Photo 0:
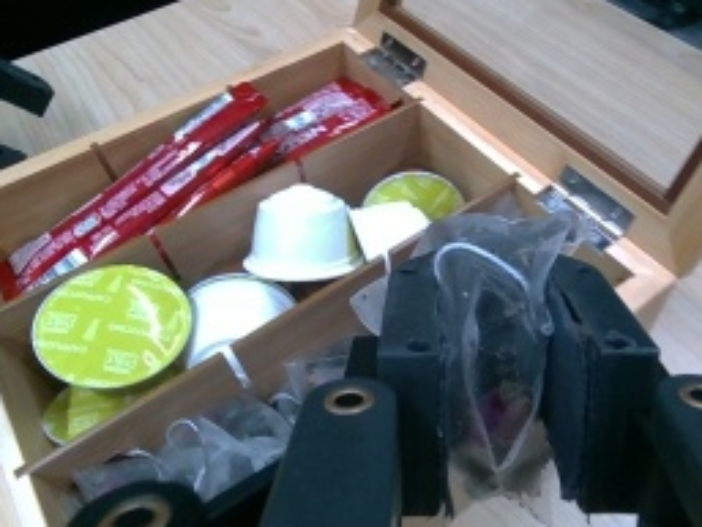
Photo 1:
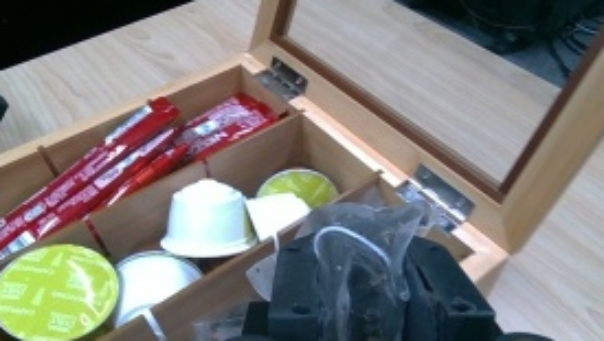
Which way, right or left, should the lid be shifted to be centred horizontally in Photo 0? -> left
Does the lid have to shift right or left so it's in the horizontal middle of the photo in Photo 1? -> left
